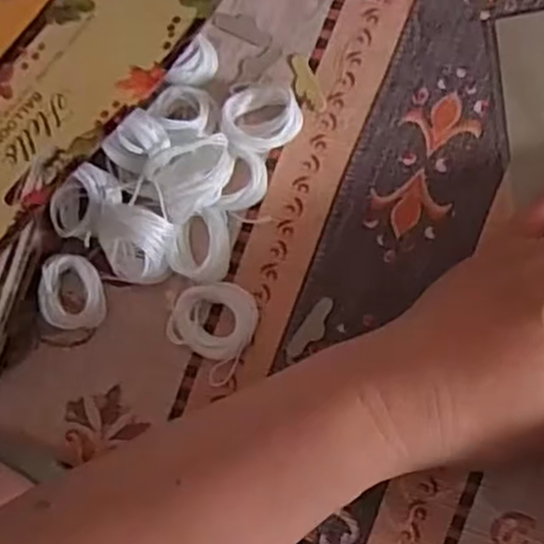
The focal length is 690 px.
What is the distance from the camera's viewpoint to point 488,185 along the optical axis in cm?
28.0

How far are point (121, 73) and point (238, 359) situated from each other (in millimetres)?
116

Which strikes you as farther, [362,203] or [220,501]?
[362,203]

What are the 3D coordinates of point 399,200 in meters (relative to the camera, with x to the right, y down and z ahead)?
(0.054, -0.028, 0.289)

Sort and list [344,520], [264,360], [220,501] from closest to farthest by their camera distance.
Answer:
[220,501] → [344,520] → [264,360]

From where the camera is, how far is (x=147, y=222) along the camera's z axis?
289 mm

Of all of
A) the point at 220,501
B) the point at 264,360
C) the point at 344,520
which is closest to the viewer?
the point at 220,501

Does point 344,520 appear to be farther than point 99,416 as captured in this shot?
No

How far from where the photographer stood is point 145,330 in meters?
0.304

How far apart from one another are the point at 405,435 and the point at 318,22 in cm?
18.9

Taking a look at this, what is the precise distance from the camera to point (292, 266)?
295mm

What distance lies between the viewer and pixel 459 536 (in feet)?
0.814

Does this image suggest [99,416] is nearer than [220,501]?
No

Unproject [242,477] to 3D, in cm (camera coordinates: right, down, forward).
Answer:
(-0.9, 6.8, 22.5)

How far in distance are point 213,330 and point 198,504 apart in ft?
0.287

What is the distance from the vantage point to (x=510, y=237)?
253 mm

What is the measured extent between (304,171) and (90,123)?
0.274 ft

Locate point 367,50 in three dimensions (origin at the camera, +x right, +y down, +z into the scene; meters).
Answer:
(0.043, -0.092, 0.309)

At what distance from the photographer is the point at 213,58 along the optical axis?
0.322 metres

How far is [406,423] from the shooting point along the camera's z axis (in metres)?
0.216

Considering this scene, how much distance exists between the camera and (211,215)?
11.79 inches

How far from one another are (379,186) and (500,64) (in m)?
0.071
